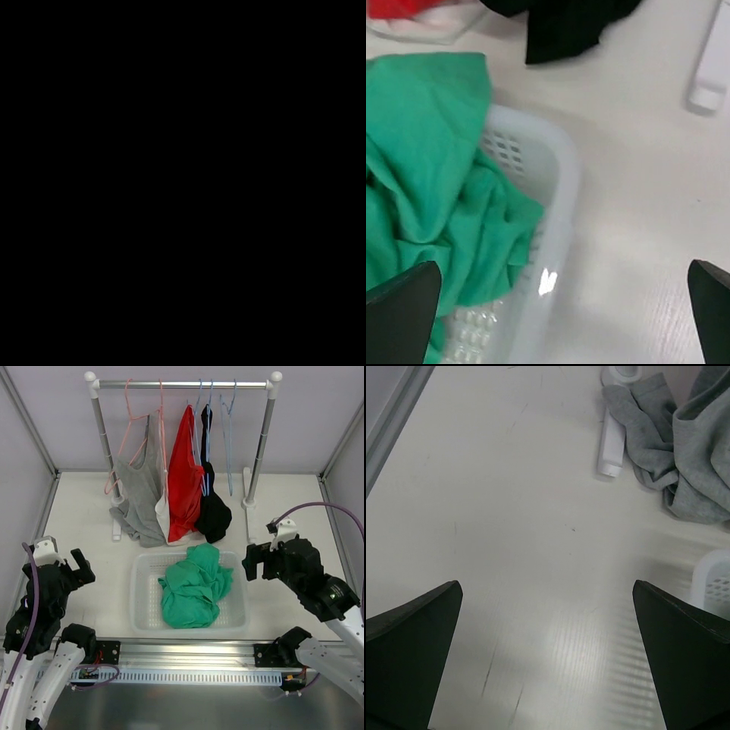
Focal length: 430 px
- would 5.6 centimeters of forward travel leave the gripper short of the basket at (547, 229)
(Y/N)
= Y.
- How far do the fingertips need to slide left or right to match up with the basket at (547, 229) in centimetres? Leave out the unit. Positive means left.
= 1.0
